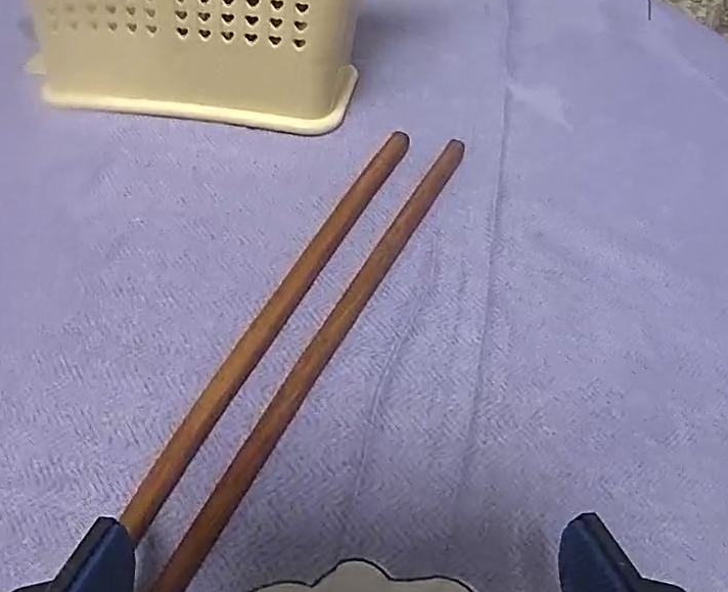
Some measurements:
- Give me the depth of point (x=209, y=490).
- I'd estimate 5.4 inches.
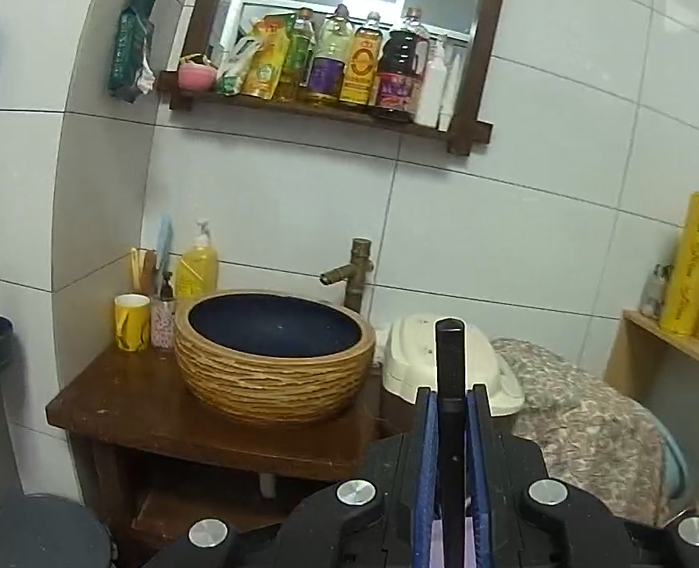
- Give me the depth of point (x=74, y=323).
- I'd estimate 32.4 inches.
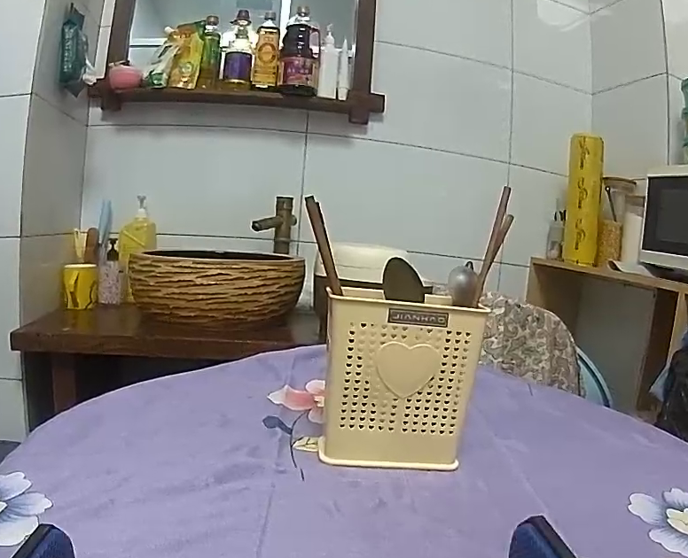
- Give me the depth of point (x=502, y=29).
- I'd estimate 59.4 inches.
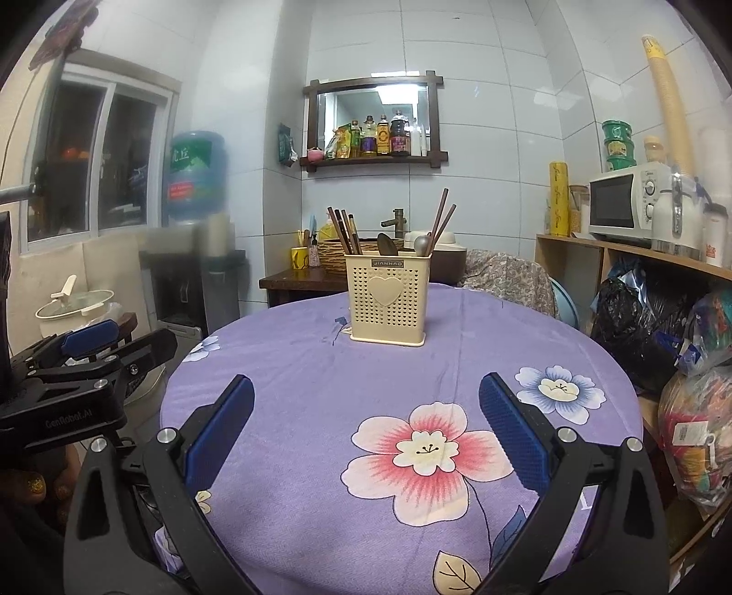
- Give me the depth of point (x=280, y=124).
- I'd estimate 44.7 inches.
